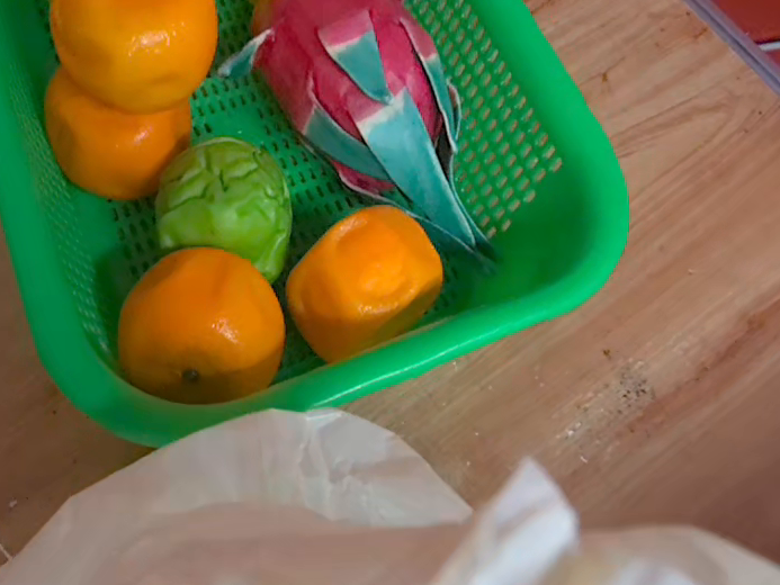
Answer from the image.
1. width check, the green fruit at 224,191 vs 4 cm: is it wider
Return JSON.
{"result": true}
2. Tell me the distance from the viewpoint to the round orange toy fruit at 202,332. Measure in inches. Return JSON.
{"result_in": 13}
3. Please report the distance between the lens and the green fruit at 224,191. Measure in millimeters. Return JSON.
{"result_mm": 347}
